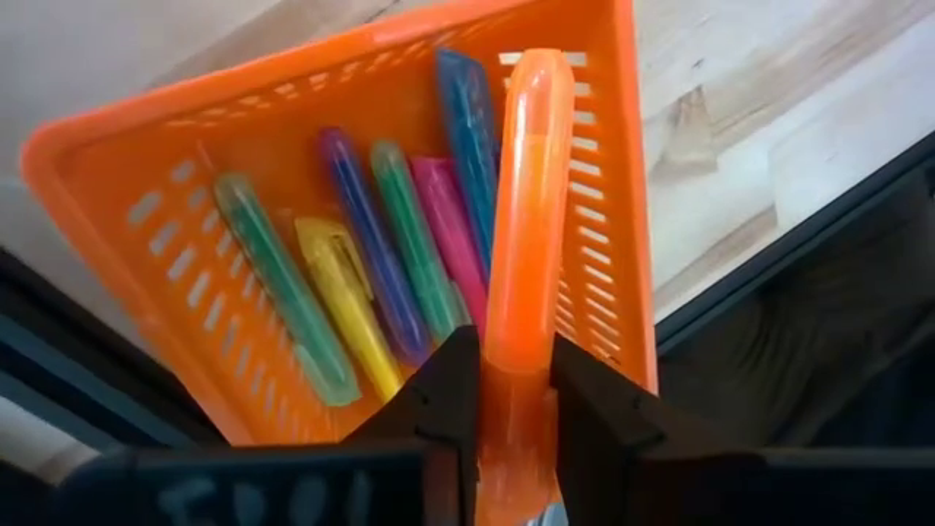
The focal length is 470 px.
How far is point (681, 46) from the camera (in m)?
0.162
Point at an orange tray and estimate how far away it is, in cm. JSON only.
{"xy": [132, 161], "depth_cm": 9.5}
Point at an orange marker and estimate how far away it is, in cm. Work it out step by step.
Position in the image: (522, 219)
Opposite edges: (490, 286), (557, 288)
Span in pixels = sqrt((557 - 490)**2 + (288 - 286)**2) = 67 px
Actual span ~ 1.2 cm
Distance = focal length * actual span / span in pixels = 470 * 1.2 / 67 = 8.4 cm
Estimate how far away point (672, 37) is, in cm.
16.0
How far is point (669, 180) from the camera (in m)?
0.186
